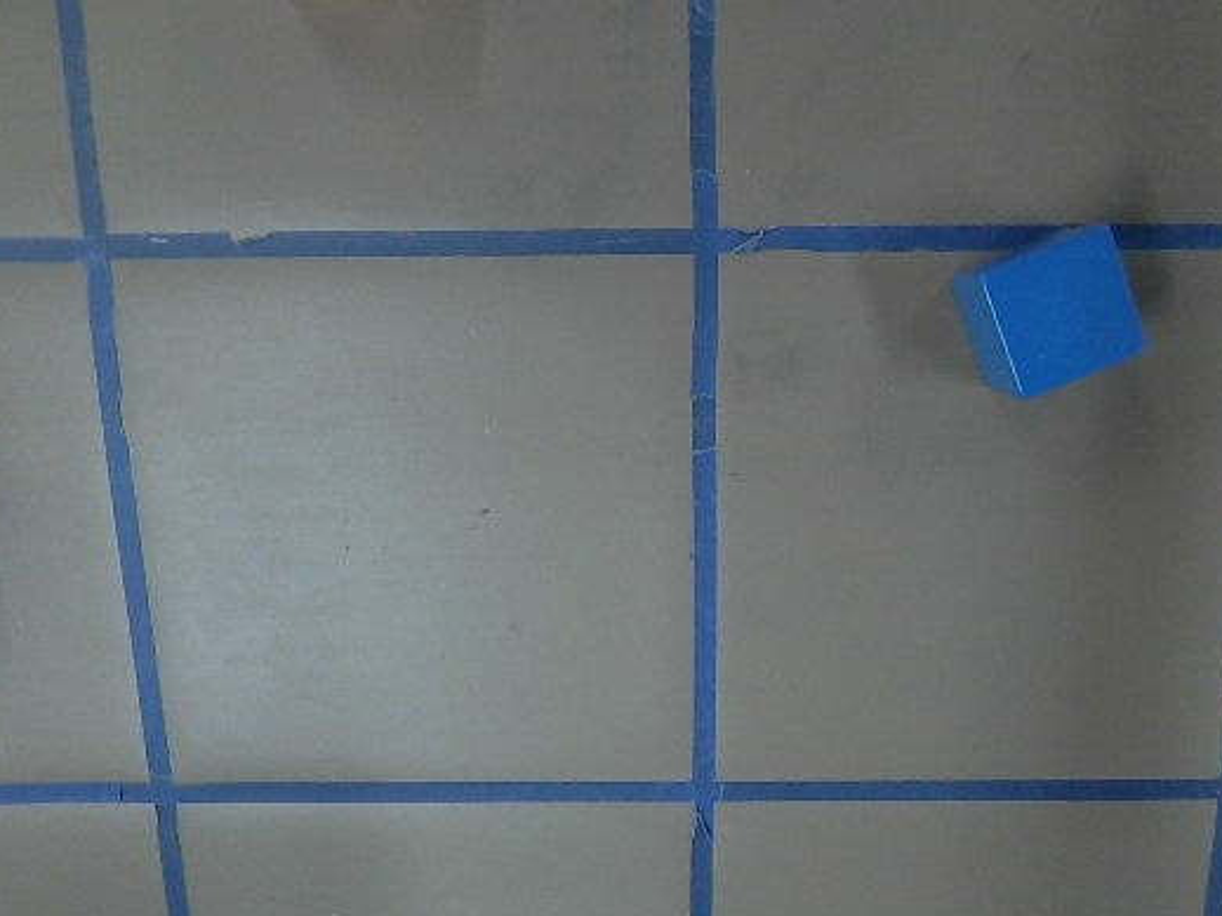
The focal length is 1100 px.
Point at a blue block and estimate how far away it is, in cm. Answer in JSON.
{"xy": [1048, 316], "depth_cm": 39.4}
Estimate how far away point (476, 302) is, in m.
0.446
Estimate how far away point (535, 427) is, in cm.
45.9
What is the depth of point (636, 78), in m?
0.425
